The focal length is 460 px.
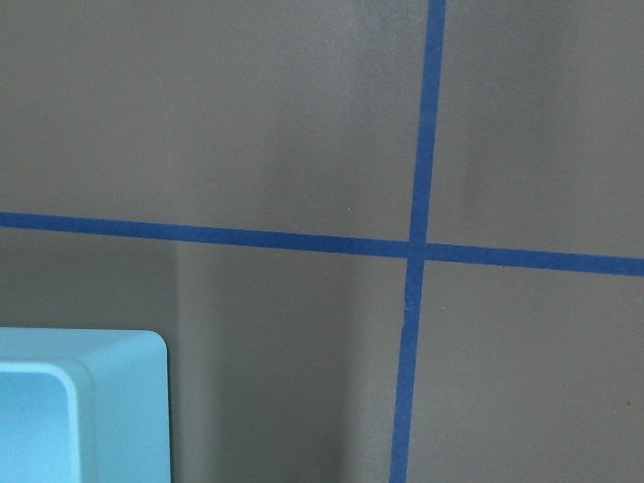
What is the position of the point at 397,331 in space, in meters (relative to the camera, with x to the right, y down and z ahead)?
(0.046, 0.056, 0.282)

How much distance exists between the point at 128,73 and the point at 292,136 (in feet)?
0.369

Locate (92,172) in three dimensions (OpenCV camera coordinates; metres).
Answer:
(-0.148, -0.043, 0.299)

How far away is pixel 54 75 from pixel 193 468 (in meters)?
0.269

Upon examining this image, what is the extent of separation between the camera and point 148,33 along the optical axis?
0.289 metres

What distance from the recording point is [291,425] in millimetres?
293

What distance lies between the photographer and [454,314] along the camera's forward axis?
278 mm

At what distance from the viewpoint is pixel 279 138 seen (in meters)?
0.284

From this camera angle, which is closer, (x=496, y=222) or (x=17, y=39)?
(x=496, y=222)

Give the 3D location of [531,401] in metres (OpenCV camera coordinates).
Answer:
(0.124, 0.096, 0.275)

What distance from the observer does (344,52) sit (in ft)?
0.907

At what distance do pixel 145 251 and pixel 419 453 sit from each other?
0.699 ft

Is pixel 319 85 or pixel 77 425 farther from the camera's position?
pixel 319 85

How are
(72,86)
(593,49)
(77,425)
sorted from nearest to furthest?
(77,425) < (593,49) < (72,86)

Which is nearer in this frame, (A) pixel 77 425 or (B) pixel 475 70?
(A) pixel 77 425

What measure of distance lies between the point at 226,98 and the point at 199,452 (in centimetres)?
22.7

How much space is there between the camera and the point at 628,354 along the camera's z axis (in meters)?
0.267

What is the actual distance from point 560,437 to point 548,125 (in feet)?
0.601

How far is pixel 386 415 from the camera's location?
286 mm

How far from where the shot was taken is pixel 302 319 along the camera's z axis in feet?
0.946

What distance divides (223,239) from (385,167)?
0.110 metres

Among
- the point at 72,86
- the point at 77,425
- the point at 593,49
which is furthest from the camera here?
the point at 72,86

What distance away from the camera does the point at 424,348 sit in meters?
0.281
